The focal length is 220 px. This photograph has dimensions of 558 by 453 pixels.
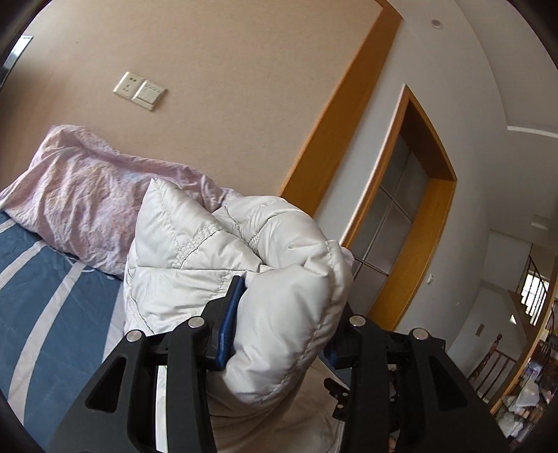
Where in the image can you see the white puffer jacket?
[244, 265]

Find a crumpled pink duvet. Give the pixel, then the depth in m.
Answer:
(94, 205), 0.362 m

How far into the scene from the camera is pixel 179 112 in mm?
543

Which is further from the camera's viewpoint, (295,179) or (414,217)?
(414,217)

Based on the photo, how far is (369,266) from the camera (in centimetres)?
146.6

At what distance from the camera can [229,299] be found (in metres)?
0.09

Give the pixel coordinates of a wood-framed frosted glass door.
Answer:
(401, 222)

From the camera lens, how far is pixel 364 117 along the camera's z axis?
0.79m

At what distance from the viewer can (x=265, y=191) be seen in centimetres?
71.9

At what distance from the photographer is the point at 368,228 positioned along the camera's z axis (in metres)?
1.36

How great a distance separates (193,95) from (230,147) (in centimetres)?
21.6

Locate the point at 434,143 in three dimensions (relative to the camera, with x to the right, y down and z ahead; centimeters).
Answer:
(103.0, -55.2, 106.9)

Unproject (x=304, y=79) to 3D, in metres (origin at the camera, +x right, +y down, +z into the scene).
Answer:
(0.097, -0.549, 0.668)

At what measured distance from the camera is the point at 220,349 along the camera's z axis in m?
0.07

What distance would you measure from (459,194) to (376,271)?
102.8 centimetres

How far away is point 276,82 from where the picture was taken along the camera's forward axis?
632 millimetres

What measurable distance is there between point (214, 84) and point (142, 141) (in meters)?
0.29

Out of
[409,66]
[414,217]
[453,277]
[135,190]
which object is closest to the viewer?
[135,190]

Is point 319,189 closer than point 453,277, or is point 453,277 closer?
point 319,189

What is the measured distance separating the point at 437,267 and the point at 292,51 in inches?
72.66
